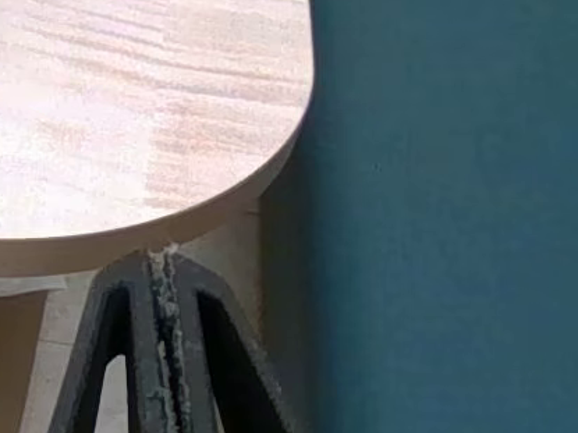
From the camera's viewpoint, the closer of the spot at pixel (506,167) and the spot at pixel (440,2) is the spot at pixel (506,167).
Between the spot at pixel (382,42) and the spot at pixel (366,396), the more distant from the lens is the spot at pixel (382,42).
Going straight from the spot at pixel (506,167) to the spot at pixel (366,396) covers thirty-four centimetres.
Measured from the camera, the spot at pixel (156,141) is thirty-six centimetres away.
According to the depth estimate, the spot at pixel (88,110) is thirty-six centimetres from the camera.
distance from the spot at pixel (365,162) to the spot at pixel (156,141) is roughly fifty-seven centimetres
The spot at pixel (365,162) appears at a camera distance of ninety-two centimetres.
